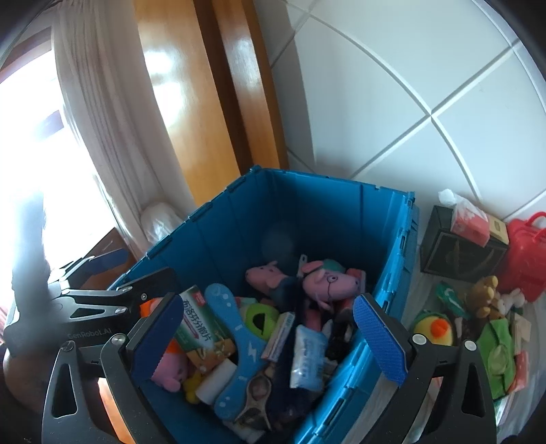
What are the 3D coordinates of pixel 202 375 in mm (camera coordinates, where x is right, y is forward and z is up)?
(-127, 290, -256)

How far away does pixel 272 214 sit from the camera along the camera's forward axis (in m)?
0.594

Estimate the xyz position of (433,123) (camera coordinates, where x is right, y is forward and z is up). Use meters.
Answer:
(0.461, 0.397, 0.316)

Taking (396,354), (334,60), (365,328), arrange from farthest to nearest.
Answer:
1. (334,60)
2. (365,328)
3. (396,354)

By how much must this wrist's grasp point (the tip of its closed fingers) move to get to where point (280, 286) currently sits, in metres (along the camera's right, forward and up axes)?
(0.016, 0.359, -0.092)

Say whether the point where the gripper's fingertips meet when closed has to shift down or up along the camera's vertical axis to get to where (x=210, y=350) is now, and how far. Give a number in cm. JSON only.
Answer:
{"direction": "down", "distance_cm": 16.4}

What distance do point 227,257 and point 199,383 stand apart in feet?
1.012

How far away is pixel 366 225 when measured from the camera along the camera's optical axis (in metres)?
0.467

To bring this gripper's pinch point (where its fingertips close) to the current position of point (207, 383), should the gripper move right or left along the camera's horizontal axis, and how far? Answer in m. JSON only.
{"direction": "left", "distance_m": 0.116}

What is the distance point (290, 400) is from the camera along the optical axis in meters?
0.269

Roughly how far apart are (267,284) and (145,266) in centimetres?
29.7

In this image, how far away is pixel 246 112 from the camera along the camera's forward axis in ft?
1.775

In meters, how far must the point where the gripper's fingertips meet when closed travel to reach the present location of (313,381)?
0.264

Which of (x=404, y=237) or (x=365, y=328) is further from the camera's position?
(x=404, y=237)

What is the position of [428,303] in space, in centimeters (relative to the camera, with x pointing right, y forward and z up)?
(45.5, 45.4, -20.6)

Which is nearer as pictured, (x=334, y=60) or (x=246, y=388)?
(x=246, y=388)

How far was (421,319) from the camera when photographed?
0.377m

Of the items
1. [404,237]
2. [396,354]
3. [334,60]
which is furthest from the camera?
[334,60]

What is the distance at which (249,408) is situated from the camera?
0.835ft

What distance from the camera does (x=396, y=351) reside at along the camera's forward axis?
0.214ft

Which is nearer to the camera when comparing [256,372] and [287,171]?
[256,372]

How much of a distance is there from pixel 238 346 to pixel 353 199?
1.280ft

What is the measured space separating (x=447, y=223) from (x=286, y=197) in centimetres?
47.0

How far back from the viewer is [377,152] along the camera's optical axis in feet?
1.792

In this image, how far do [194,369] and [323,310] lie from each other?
1.002 feet

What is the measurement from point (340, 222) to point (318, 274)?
6.03 inches

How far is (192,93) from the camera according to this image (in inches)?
21.05
